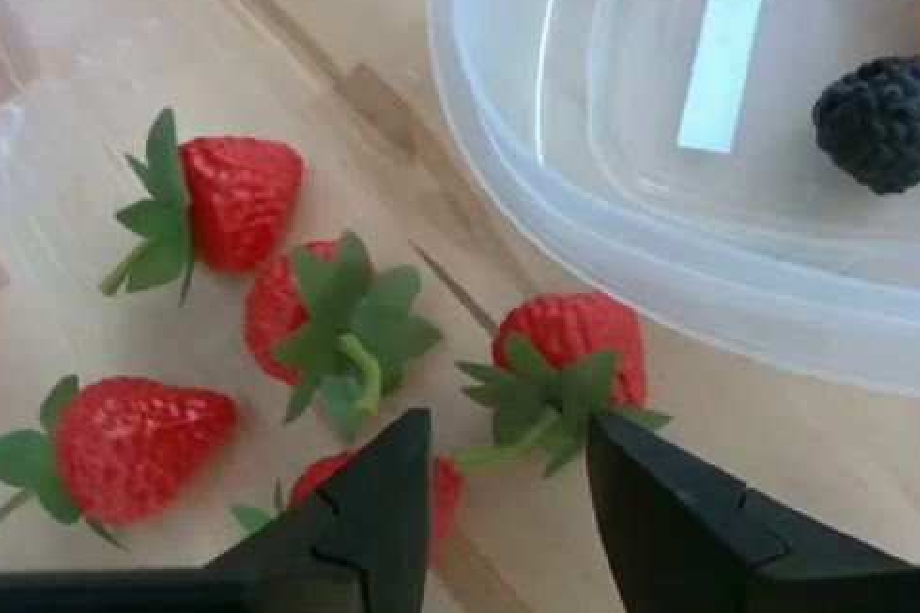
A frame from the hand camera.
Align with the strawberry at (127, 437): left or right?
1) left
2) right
1) left

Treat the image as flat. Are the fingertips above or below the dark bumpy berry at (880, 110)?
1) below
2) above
1) below

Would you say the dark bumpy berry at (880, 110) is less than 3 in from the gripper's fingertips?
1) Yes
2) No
2) No

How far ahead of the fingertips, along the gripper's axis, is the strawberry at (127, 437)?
1.4 cm

